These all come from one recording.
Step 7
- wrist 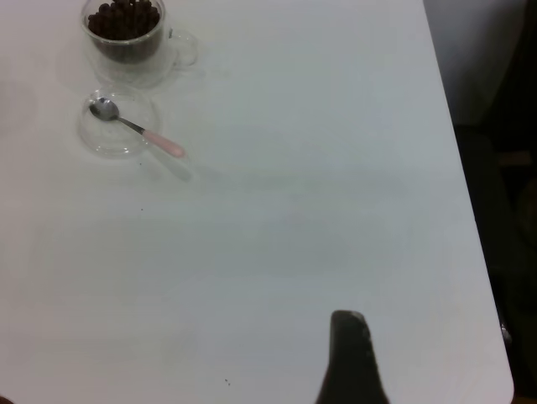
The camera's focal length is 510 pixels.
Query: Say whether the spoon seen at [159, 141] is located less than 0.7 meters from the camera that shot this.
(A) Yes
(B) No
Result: A
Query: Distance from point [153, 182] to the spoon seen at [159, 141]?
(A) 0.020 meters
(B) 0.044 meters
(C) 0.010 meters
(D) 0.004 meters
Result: B
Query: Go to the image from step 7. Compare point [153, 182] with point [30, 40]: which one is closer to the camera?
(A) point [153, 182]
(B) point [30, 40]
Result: A
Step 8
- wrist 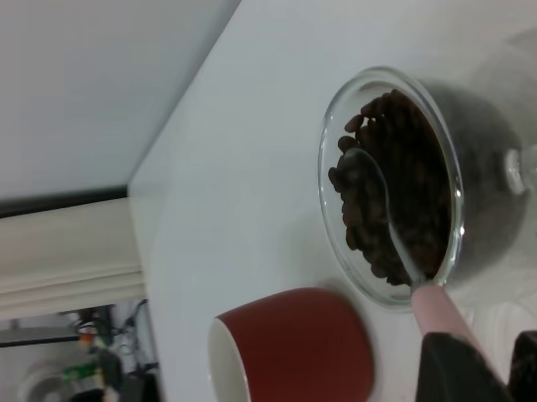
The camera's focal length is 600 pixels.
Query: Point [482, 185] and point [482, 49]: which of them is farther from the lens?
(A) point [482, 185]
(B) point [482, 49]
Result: B
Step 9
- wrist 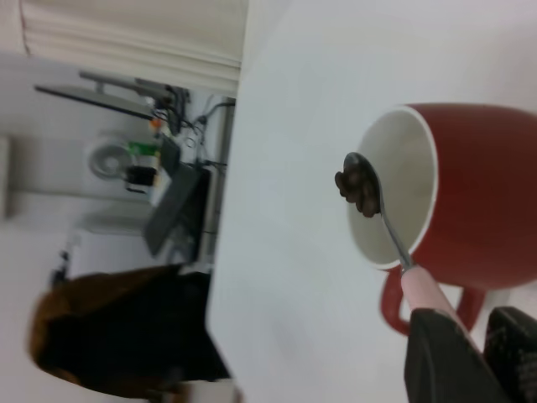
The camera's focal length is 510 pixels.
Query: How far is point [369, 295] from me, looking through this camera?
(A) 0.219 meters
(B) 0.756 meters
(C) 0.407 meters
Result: C
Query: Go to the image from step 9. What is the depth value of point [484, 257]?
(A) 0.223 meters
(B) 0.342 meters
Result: A
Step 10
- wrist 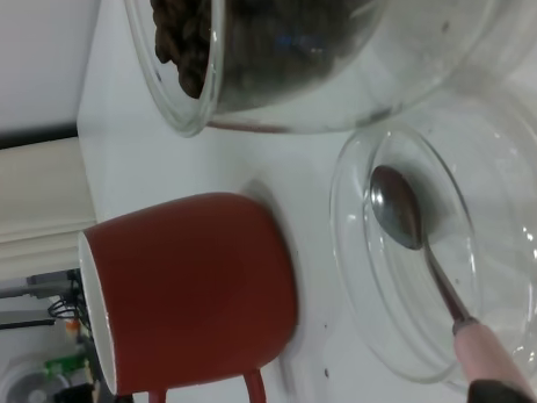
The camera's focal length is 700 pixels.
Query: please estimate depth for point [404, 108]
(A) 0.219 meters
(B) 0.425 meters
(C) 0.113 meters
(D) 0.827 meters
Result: A
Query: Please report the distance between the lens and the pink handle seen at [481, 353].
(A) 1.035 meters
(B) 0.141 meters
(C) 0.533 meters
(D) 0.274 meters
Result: B
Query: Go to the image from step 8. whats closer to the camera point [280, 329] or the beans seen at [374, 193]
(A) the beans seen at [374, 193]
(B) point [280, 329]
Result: A
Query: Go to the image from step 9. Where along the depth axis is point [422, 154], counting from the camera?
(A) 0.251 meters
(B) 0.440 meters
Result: A
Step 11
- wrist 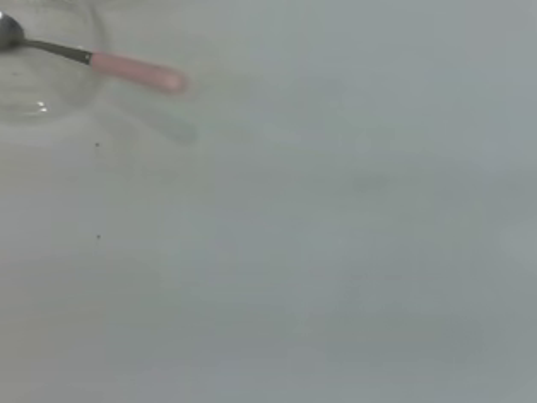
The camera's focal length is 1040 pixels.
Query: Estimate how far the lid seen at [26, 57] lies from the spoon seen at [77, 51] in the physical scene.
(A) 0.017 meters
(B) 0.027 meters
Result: B
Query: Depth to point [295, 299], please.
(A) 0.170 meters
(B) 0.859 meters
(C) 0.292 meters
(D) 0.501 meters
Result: D
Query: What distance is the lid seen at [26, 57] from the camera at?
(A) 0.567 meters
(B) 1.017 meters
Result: A
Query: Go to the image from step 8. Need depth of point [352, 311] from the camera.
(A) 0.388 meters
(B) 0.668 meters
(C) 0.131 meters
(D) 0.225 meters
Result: A
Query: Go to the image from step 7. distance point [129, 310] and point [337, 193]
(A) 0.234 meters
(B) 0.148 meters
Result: A
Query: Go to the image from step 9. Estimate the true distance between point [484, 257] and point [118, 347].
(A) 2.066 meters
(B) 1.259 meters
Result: A
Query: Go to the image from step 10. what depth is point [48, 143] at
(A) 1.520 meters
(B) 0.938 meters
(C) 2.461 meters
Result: B
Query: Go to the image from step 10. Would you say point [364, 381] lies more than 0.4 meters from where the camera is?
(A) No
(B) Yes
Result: A
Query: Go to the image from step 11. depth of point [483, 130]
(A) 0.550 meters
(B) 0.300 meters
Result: A
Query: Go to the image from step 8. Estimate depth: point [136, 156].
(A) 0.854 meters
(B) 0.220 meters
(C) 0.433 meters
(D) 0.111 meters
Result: A
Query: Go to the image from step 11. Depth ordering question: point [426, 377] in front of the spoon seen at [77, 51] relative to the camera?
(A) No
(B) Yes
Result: B
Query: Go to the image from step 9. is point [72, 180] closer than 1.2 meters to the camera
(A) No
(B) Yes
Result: A
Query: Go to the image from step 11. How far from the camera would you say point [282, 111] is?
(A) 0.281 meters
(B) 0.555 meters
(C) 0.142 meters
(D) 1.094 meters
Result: B
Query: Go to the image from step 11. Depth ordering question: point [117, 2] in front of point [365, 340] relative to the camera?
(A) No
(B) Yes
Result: A
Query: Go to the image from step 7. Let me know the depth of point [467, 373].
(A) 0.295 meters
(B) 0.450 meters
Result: B
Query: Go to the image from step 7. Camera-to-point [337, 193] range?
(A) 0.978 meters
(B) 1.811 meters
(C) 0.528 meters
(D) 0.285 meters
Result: C
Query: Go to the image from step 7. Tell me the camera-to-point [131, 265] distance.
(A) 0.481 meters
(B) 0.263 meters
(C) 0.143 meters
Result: A
